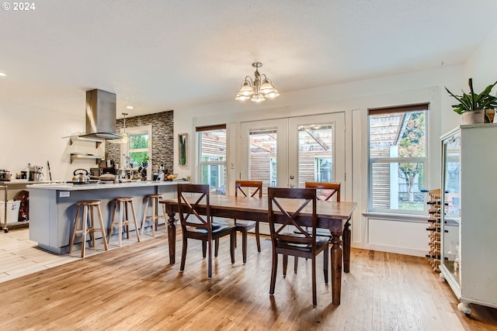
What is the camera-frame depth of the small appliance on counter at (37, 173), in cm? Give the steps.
Edges: (36, 165), (36, 181)
True size across the view ≈ 32.7 cm
Size in pixels = 181 - 165 = 16 px
Focal length ≈ 260 px
Distance = focal length · true size / size in pixels = 260 · 32.7 / 16 = 531.4 cm
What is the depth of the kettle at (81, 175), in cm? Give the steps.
Edges: (72, 177), (89, 177)
True size across the view ≈ 25.5 cm
Size in pixels = 89 - 72 = 17 px
Distance = focal length · true size / size in pixels = 260 · 25.5 / 17 = 390.0 cm
